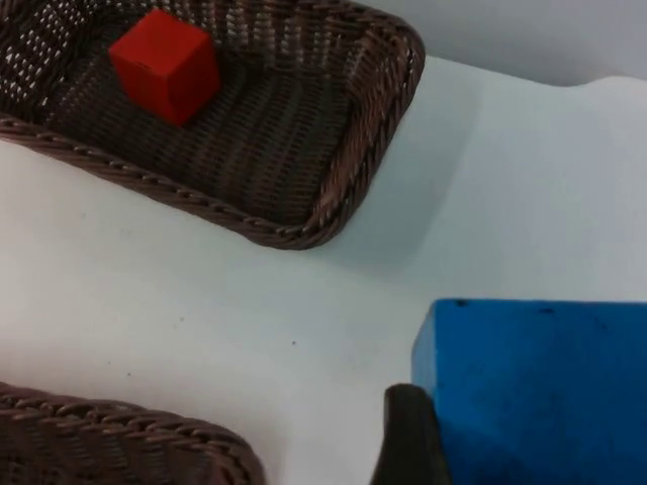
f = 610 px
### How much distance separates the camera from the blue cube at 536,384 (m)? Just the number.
0.101

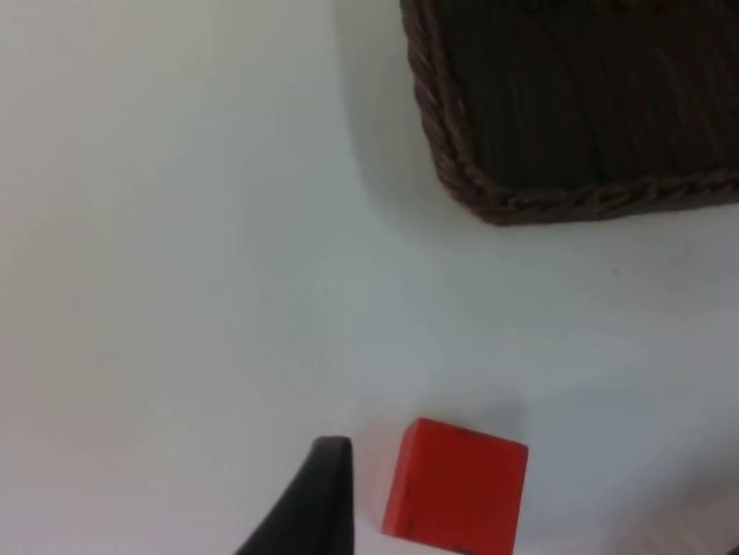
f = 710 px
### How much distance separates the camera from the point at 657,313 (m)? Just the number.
0.381

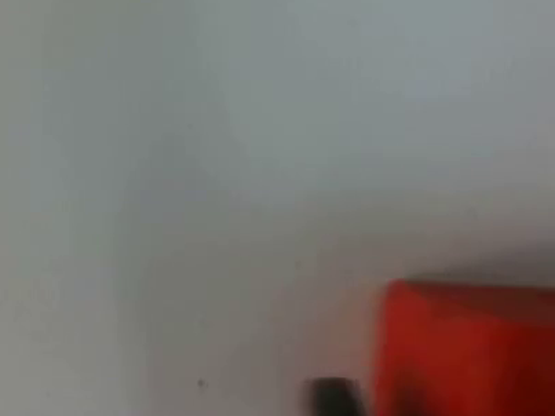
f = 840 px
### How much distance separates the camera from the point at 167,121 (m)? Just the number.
0.137

